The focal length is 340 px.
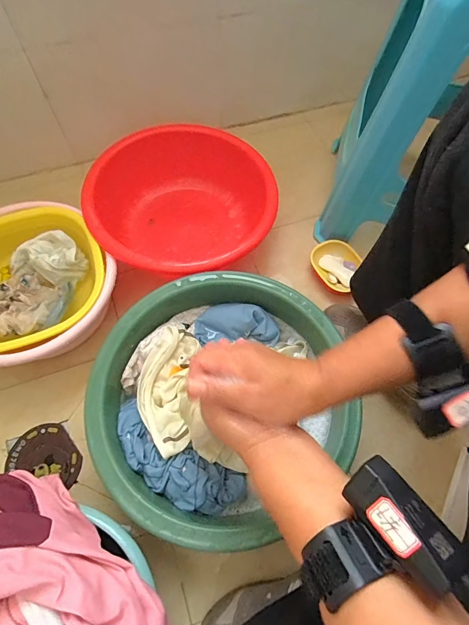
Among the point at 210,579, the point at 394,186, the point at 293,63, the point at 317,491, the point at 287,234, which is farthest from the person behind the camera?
the point at 293,63

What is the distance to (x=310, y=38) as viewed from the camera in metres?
1.015

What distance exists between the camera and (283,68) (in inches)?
45.66

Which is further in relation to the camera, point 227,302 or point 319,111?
point 319,111

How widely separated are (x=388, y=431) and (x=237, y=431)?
15.93 inches

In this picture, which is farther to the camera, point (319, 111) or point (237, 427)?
point (319, 111)

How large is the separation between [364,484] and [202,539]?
0.899ft

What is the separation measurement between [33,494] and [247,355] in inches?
12.57

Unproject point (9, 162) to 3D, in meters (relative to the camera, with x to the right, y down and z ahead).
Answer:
(-0.553, -0.368, 0.840)

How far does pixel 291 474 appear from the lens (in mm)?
262

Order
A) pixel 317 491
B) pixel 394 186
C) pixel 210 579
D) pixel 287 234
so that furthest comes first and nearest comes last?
pixel 287 234 → pixel 394 186 → pixel 210 579 → pixel 317 491

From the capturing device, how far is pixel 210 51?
114.0cm

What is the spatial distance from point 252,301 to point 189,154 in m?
0.399

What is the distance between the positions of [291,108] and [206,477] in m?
1.377

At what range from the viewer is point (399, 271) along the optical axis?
1.629 feet

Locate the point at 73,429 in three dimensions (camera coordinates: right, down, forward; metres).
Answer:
(-0.276, 0.201, 0.584)

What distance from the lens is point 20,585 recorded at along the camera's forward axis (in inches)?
12.44

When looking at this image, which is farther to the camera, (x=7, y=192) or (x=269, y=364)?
(x=7, y=192)

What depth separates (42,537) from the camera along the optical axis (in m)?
0.343

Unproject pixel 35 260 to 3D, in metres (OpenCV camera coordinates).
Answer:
(-0.345, -0.091, 0.594)

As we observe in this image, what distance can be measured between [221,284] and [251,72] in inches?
40.85

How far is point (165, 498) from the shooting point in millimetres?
463

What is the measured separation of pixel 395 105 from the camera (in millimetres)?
509
